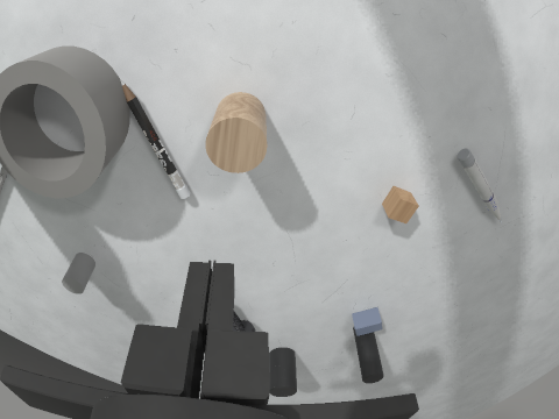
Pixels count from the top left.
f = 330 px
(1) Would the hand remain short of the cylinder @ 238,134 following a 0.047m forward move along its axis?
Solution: Yes
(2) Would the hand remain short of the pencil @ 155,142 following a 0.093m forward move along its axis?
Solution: Yes
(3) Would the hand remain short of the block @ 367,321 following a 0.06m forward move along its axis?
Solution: Yes
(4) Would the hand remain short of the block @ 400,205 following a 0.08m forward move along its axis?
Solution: Yes
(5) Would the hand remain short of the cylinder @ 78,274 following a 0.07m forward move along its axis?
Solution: Yes
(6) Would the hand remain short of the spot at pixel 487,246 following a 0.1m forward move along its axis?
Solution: Yes
